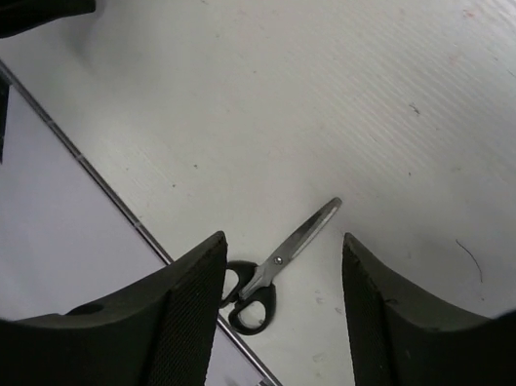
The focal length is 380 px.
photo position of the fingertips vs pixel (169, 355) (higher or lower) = Higher.
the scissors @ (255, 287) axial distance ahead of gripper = 5.7 centimeters.
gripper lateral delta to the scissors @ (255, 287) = Left 3.0 centimeters.
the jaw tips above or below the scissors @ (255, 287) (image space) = Above.
